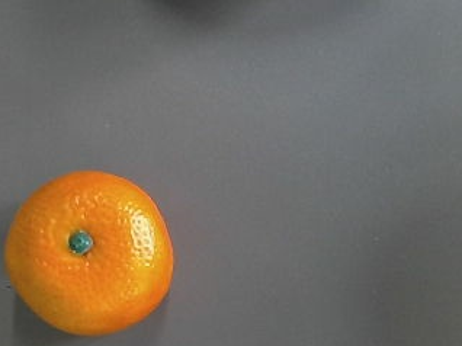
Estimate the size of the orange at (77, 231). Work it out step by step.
True size ≈ 6.8 cm
Opposite edges: (52, 180), (125, 327)
Apparent size = √((125 − 52)² + (327 − 180)²) = 164 px
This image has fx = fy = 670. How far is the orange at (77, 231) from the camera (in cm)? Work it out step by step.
Distance = focal length × true size / apparent size = 670 × 6.8 / 164 = 27.8 cm
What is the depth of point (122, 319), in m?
0.275
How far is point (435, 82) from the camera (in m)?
0.324
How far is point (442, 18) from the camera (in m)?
0.330
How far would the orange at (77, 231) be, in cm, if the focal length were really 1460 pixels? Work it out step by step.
Distance = focal length × true size / apparent size = 1460 × 6.8 / 164 = 60.5 cm
